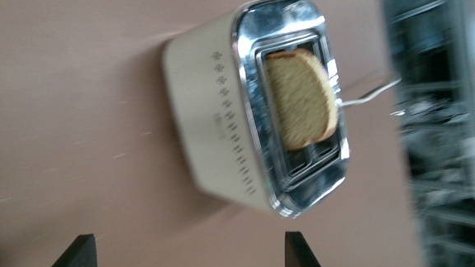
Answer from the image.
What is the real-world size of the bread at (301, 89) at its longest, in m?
0.098 m

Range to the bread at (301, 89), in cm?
32.9 cm

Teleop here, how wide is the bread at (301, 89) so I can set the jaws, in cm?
6.2 cm

